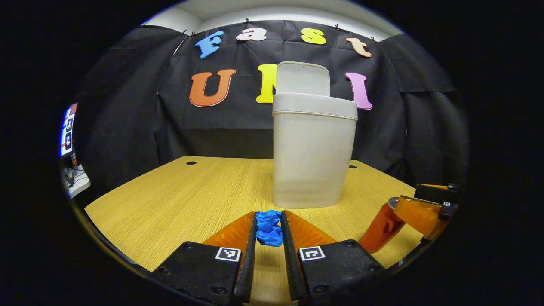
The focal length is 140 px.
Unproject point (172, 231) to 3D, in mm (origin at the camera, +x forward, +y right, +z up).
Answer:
(170, -193, -170)

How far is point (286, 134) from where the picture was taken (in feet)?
0.83

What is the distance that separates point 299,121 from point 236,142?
50.0 cm

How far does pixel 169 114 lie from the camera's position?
643mm

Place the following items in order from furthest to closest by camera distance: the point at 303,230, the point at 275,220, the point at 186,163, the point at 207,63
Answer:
the point at 207,63, the point at 186,163, the point at 275,220, the point at 303,230

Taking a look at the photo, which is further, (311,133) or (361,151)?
(361,151)

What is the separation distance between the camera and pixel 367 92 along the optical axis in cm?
62.2

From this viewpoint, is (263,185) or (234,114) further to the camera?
(234,114)

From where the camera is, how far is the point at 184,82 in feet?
2.05

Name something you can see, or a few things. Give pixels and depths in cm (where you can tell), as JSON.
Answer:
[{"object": "can", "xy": [379, 228]}, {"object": "monitor", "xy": [67, 130]}, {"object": "crumpled blue paper", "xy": [268, 228], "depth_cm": 11.5}, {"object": "white desktop bin", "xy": [313, 155], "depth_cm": 26.2}, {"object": "wooden table", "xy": [186, 192], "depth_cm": 32.1}]

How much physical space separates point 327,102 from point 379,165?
0.79 m

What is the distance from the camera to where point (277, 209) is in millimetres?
298

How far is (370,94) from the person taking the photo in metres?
0.62

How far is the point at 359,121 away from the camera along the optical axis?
2.196ft

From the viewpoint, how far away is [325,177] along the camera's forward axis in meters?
0.28

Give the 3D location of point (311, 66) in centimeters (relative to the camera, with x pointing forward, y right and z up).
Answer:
(36.3, 13.2, 33.0)

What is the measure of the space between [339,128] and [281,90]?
257mm

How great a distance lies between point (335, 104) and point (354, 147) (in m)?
0.60
